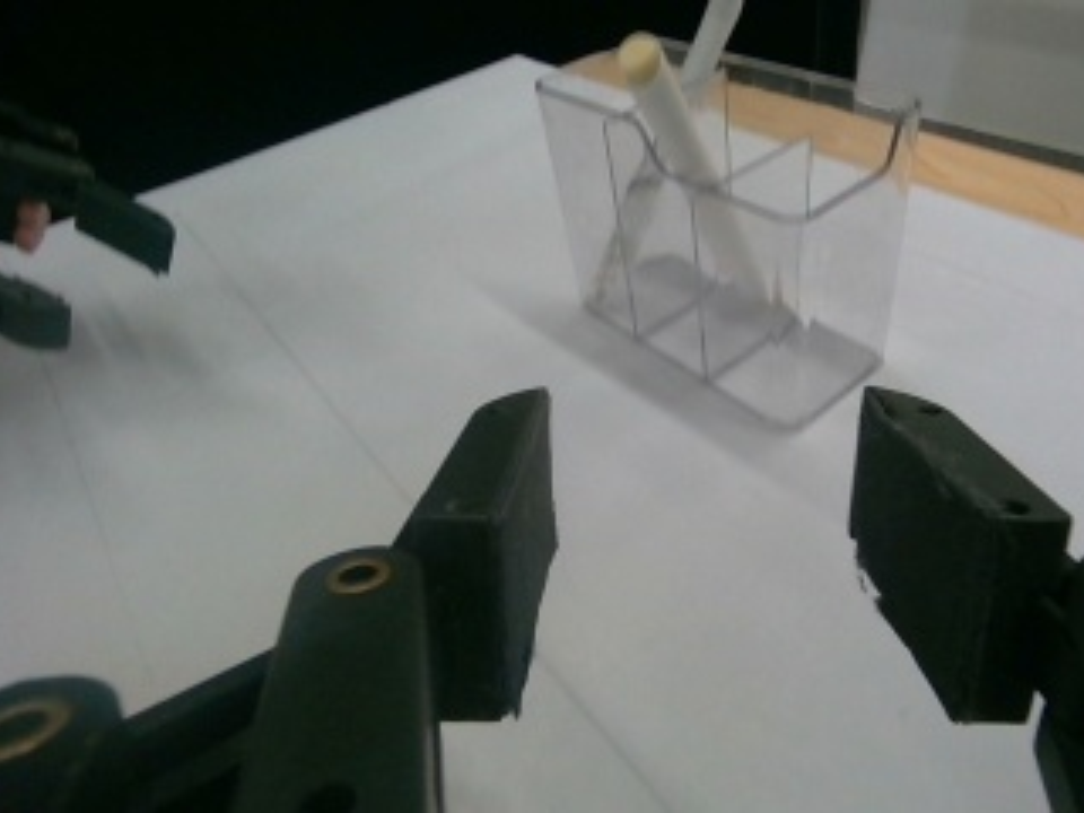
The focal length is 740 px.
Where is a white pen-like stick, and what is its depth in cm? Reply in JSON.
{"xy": [648, 72], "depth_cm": 19.4}
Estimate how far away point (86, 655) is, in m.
0.228
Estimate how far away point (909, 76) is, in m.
1.689
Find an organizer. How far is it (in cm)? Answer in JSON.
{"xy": [736, 265], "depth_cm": 23.2}
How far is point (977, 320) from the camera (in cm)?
29.5
